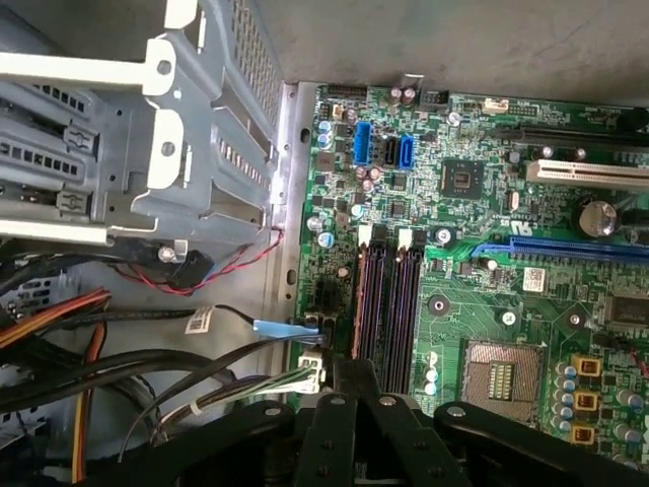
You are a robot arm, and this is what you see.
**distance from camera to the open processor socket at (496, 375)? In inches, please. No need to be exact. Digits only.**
9

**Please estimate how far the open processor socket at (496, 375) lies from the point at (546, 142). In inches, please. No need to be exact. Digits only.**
5

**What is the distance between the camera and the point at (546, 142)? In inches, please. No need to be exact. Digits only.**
9

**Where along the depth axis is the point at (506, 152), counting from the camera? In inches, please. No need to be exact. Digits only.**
9

